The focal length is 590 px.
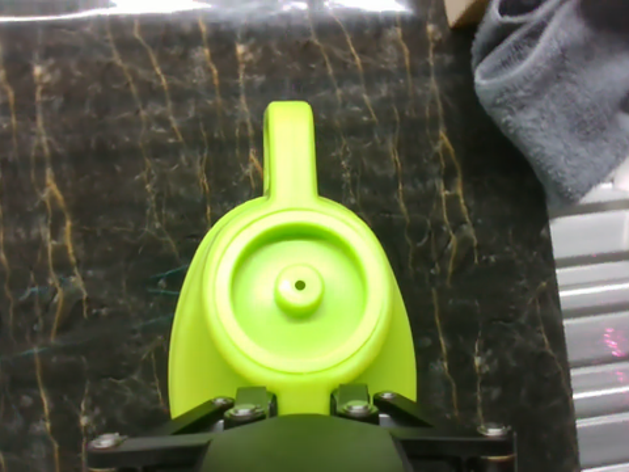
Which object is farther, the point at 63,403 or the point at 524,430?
the point at 524,430

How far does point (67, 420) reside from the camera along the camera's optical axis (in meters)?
0.425

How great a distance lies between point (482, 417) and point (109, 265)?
305 mm

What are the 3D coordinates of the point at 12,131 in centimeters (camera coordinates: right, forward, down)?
(-21.6, 42.5, -7.5)

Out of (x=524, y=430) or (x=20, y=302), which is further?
(x=524, y=430)

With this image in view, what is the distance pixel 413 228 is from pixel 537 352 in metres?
0.138

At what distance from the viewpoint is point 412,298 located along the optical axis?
1.501 feet

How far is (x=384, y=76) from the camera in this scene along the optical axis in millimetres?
459

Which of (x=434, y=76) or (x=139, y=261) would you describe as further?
(x=434, y=76)

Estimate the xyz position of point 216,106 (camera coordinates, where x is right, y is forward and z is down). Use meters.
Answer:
(-0.073, 0.442, -0.097)

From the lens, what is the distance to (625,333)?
0.479m

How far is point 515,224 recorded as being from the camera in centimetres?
46.8

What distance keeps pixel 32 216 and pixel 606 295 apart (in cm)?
44.3

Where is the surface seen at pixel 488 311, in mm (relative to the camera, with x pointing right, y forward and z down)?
(135, 464, 59)

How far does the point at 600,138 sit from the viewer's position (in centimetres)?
44.1

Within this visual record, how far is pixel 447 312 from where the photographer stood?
1.509ft

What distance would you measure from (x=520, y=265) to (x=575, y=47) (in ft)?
0.539

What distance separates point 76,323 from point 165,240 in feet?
0.281

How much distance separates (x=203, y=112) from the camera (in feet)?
1.447

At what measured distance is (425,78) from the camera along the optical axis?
0.463 m

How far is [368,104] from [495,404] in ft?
0.829
